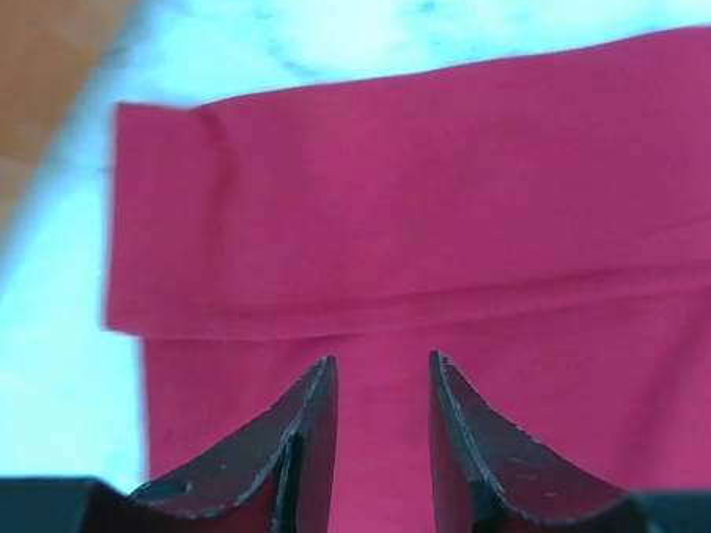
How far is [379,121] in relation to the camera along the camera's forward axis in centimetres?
26.5

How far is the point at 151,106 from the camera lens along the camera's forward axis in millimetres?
281

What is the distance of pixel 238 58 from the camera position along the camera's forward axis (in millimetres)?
280

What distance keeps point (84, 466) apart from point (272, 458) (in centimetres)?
23.0

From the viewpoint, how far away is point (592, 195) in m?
0.251

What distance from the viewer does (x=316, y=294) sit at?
0.264 meters

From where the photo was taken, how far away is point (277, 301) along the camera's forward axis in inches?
10.48

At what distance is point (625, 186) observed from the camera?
0.249 meters

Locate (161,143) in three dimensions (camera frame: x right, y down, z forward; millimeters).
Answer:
(-86, -54, 279)

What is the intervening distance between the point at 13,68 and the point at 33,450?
0.543 feet

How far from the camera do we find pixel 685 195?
0.246 m

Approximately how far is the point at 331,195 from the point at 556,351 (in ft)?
0.376

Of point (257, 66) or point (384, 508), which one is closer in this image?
point (384, 508)

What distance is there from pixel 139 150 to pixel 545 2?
187mm

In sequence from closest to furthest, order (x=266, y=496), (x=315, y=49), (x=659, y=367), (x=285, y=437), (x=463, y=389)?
(x=266, y=496), (x=285, y=437), (x=463, y=389), (x=659, y=367), (x=315, y=49)

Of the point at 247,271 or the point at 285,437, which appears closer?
the point at 285,437

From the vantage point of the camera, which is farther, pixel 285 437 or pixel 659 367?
pixel 659 367

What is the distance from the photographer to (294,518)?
0.289 feet

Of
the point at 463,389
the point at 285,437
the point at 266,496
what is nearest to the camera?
the point at 266,496

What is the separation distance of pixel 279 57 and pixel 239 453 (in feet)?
0.732

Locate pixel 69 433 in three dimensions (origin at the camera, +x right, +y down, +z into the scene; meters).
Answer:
(-0.129, 0.076, 0.280)

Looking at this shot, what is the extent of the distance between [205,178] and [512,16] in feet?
0.489

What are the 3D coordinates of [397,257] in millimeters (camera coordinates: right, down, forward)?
(18, -4, 259)
